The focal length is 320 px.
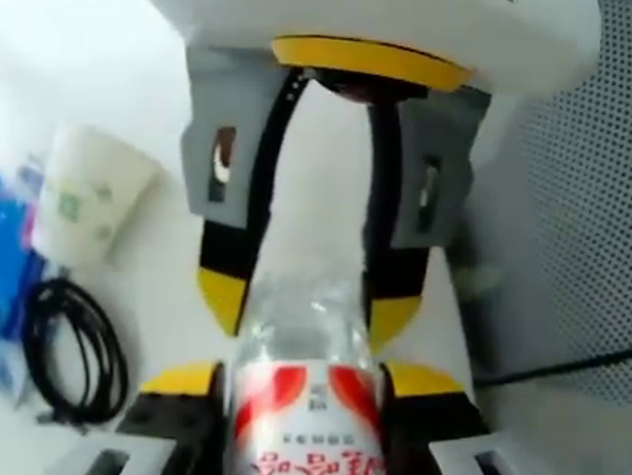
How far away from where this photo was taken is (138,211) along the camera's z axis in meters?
0.199

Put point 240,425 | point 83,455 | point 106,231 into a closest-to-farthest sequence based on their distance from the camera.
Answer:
point 83,455, point 240,425, point 106,231

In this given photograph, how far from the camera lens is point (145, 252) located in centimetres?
19.2

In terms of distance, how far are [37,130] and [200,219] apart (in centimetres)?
23.3

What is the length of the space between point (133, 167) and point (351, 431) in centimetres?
17.2

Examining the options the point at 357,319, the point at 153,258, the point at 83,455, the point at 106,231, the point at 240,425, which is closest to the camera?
the point at 83,455

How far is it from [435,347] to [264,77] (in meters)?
0.164

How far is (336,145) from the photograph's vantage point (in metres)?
0.201

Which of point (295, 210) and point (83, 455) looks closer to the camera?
point (83, 455)

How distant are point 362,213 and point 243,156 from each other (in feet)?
0.351

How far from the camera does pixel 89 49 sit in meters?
0.243

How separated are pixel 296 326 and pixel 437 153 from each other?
7.4 cm

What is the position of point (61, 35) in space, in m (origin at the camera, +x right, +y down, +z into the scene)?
(-0.323, -0.260, 0.258)

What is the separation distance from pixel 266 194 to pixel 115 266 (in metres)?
0.149

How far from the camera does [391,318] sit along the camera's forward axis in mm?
127

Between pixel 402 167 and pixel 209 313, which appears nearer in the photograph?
pixel 402 167

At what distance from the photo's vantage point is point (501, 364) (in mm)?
162

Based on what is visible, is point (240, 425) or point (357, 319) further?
point (357, 319)

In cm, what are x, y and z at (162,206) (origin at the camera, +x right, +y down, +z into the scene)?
(-10.2, -2.0, 19.8)

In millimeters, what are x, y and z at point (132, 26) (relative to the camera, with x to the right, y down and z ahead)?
(-188, -219, 244)

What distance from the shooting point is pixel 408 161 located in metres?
0.096

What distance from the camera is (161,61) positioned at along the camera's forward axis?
228mm

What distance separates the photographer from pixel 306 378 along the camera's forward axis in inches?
3.64
